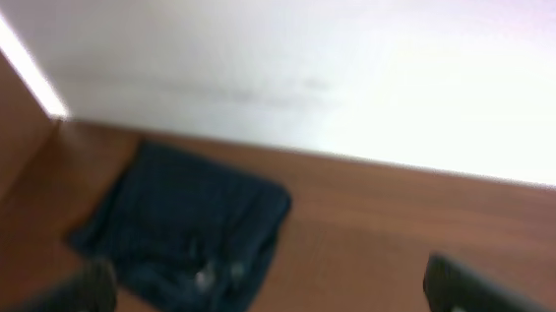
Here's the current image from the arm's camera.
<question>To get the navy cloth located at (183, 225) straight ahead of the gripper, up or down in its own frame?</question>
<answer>Down</answer>
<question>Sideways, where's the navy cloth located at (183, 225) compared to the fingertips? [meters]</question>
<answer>0.140 m left</answer>
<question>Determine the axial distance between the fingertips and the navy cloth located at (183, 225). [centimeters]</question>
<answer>About 33.3 cm</answer>
